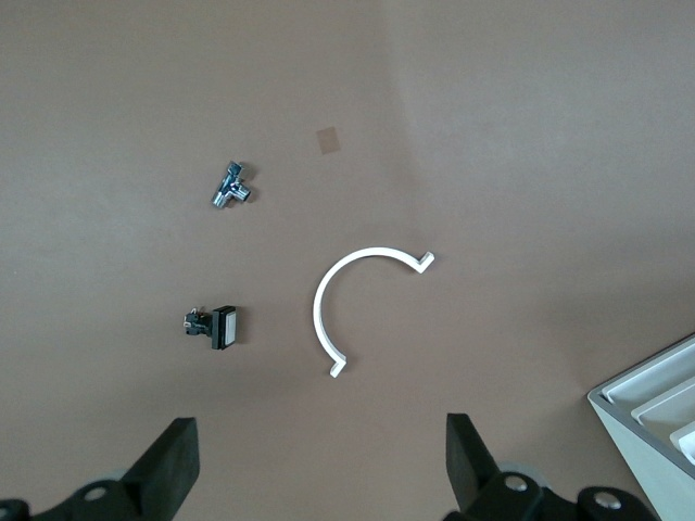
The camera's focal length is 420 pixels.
the point at column 443, row 317 distance from viewpoint	54 cm
depth at the point at column 679, row 25	51 cm
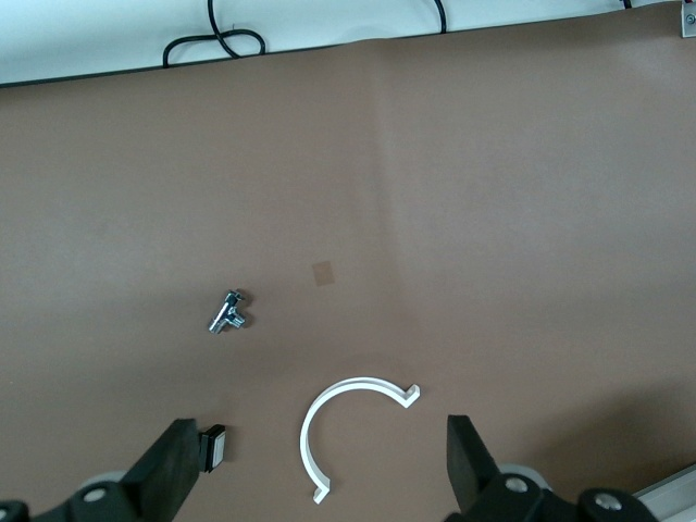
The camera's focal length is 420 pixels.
the point at column 346, row 295 distance from viewpoint	55 cm
depth at the point at column 325, row 124	54 cm
